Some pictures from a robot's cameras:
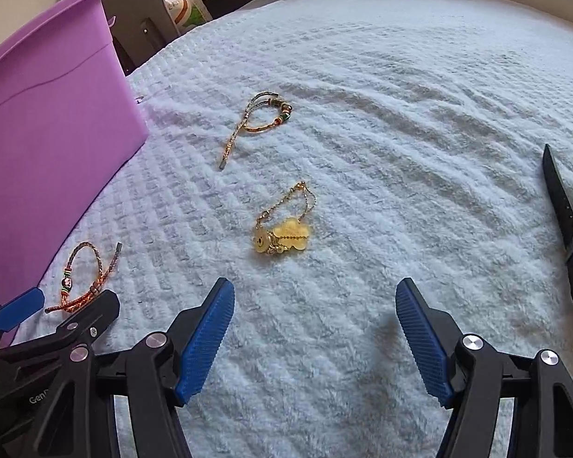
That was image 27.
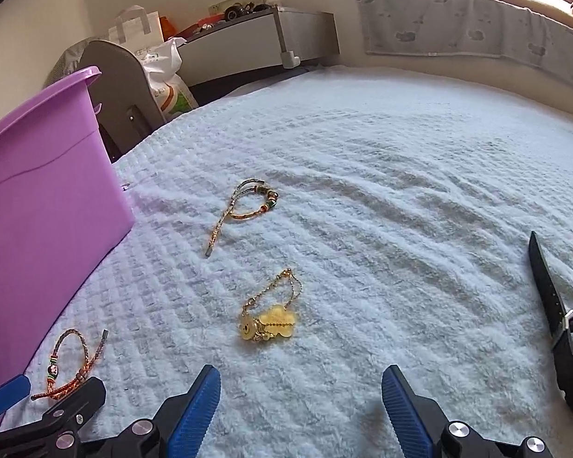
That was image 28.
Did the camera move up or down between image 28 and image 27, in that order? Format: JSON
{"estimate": "down"}
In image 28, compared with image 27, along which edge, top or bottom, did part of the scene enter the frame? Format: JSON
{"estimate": "top"}
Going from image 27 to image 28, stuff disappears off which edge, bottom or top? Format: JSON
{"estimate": "bottom"}
